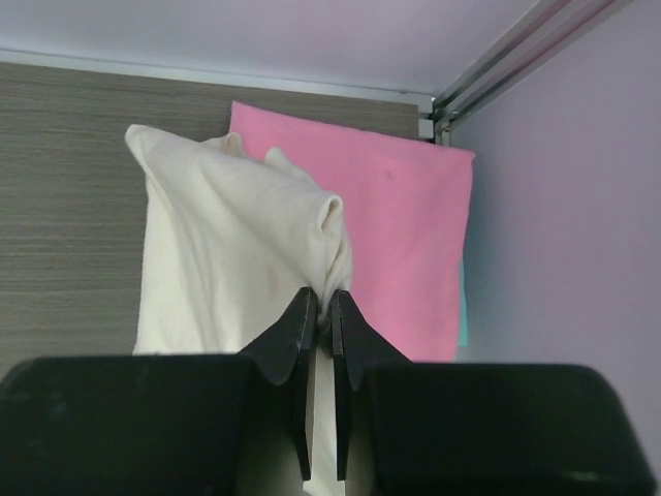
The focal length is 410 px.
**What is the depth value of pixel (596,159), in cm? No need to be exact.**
28 cm.

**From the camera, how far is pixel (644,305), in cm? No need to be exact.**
25 cm.

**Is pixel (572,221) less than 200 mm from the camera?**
No.

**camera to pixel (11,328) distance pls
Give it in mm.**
336 mm.

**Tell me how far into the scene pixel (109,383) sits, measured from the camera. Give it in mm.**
33 mm.

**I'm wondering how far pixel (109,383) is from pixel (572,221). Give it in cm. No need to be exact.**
34 cm.

